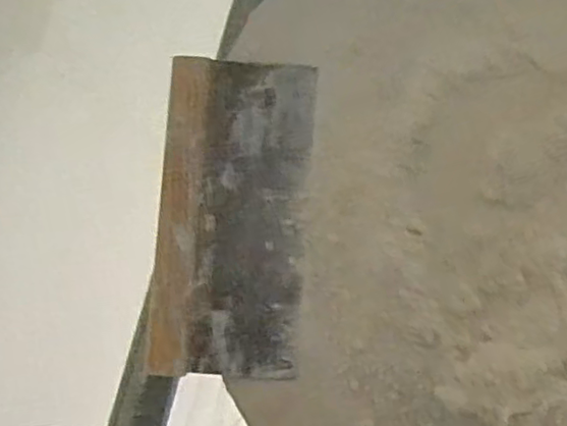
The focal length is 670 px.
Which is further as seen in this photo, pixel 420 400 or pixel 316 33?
pixel 316 33

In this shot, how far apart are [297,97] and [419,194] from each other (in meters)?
0.122

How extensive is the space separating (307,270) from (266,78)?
151 mm

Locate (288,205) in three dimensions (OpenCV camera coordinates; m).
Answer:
(0.004, -0.006, 0.510)

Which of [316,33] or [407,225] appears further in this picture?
[316,33]

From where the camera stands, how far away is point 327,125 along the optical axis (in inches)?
19.88

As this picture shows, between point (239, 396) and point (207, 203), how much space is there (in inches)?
5.72

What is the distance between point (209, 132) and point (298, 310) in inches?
5.92

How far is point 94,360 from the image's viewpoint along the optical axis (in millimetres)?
831

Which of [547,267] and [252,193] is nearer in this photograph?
[547,267]

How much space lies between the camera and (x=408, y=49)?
51.8 centimetres

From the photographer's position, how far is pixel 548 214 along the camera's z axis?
1.503ft

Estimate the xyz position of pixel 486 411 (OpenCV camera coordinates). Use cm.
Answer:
(13.1, 12.8, 43.5)

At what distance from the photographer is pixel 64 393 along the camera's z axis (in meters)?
0.785

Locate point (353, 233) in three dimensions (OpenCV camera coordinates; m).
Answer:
(0.050, 0.015, 0.484)

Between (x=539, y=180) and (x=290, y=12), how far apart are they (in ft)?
0.739

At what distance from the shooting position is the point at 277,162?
51.5 cm

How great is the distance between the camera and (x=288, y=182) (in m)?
0.512

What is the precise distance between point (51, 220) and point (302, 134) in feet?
1.236

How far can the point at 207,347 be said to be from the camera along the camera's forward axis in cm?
49.3

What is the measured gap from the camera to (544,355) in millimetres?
427
